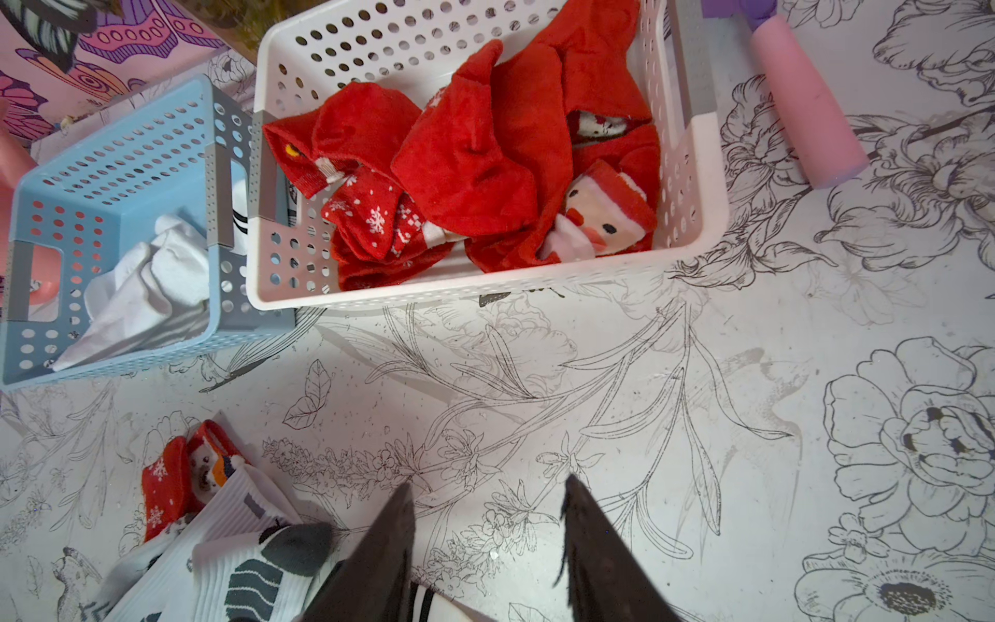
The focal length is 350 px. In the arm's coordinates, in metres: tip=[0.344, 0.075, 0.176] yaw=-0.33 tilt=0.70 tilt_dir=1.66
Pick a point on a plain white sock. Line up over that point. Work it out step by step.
Plain white sock: at (250, 504)
Where the gripper would land: (565, 421)
Error right in the picture: about -0.270 m
Error up in the picture: about -0.076 m
Picture right, in the arm's axes = (cos(yaw), sin(yaw)) = (cos(-0.33), sin(-0.33)) = (0.946, -0.324)
Picture up, in the arm's axes = (-sin(yaw), cos(yaw)) = (0.324, 0.946)
Move = error right * picture right + error up * picture up = -0.270 * (0.946, -0.324) + (-0.076) * (0.324, 0.946) = (-0.280, 0.016) m
Target = tip + move = (0.344, 0.075) + (-0.280, 0.016) = (0.064, 0.091) m
Distance to move = sqrt((-0.280)^2 + 0.016^2) = 0.280 m
Lined up before moving (within 0.02 m)? 0.280 >= 0.02, so no
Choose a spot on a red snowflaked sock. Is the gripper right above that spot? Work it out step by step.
Red snowflaked sock: at (471, 191)
Where the gripper would land: (565, 421)
Error right in the picture: about -0.039 m
Error up in the picture: about 0.128 m
Picture right, in the arm's axes = (cos(yaw), sin(yaw)) = (cos(-0.33), sin(-0.33)) = (0.946, -0.324)
Picture up, in the arm's axes = (-sin(yaw), cos(yaw)) = (0.324, 0.946)
Move = error right * picture right + error up * picture up = -0.039 * (0.946, -0.324) + 0.128 * (0.324, 0.946) = (0.005, 0.134) m
Target = tip + move = (0.344, 0.075) + (0.005, 0.134) = (0.349, 0.209) m
Distance to move = sqrt(0.005^2 + 0.134^2) = 0.134 m
Lined up (within 0.02 m)? 0.134 >= 0.02, so no
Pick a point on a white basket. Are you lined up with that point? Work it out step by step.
White basket: at (402, 44)
Where the gripper would land: (565, 421)
Error right in the picture: about -0.114 m
Error up in the picture: about 0.275 m
Picture right, in the arm's axes = (cos(yaw), sin(yaw)) = (cos(-0.33), sin(-0.33)) = (0.946, -0.324)
Picture up, in the arm's axes = (-sin(yaw), cos(yaw)) = (0.324, 0.946)
Move = error right * picture right + error up * picture up = -0.114 * (0.946, -0.324) + 0.275 * (0.324, 0.946) = (-0.019, 0.297) m
Target = tip + move = (0.344, 0.075) + (-0.019, 0.297) = (0.325, 0.372) m
Distance to move = sqrt((-0.019)^2 + 0.297^2) = 0.298 m
Lined up (within 0.02 m)? 0.298 >= 0.02, so no
